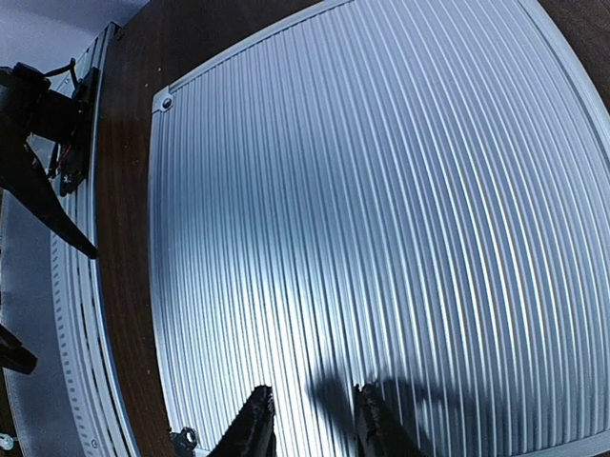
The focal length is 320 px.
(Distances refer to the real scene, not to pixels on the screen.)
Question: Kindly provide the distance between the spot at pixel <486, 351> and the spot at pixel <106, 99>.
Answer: 44.7 cm

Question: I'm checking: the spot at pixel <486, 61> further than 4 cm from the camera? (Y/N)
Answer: Y

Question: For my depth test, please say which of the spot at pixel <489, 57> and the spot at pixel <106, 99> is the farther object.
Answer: The spot at pixel <106, 99>

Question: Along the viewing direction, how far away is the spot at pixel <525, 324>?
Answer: 7.5 cm

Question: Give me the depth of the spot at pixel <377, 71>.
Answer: 11.1 cm

